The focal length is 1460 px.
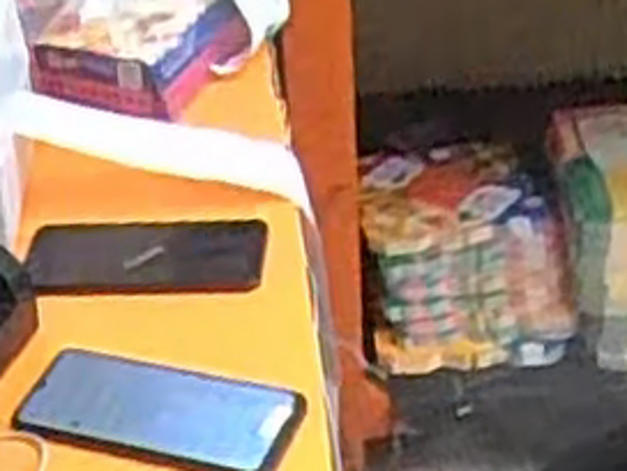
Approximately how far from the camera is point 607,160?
2085mm

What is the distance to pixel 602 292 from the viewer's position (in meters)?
1.889

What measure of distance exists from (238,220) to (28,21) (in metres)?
0.258

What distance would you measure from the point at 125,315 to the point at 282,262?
0.496ft

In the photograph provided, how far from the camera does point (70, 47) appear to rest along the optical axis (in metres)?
1.179

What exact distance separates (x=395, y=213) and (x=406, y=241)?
0.042 m

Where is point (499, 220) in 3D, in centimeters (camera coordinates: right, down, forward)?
(25.2, -1.9, 203.0)

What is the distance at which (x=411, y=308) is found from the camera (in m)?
1.950

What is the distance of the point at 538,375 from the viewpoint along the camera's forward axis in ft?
6.395

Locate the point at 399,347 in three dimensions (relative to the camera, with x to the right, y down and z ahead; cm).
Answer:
(11.2, 14.6, 191.8)

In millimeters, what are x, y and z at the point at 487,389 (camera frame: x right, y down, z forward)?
(228, 202, 1938)

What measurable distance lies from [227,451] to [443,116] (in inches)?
54.14

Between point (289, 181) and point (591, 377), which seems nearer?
point (289, 181)

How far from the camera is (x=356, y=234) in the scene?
1.977m

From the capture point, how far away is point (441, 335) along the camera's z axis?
6.388ft

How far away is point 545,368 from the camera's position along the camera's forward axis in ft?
6.405

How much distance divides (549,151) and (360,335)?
421mm

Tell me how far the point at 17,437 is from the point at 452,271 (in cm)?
118.4

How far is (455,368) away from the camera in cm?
194.2
